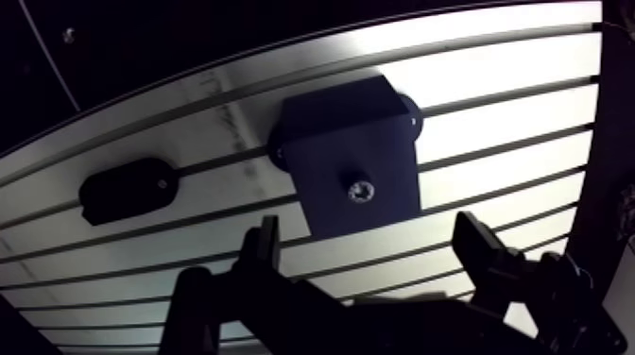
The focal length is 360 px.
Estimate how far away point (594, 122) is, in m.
0.273
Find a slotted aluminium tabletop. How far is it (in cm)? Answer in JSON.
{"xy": [510, 84], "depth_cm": 24.9}
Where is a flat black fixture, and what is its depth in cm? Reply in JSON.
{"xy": [128, 189], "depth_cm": 28.0}
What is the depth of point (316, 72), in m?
0.251
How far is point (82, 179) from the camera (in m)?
0.289
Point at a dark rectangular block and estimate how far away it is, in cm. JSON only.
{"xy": [331, 132], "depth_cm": 19.6}
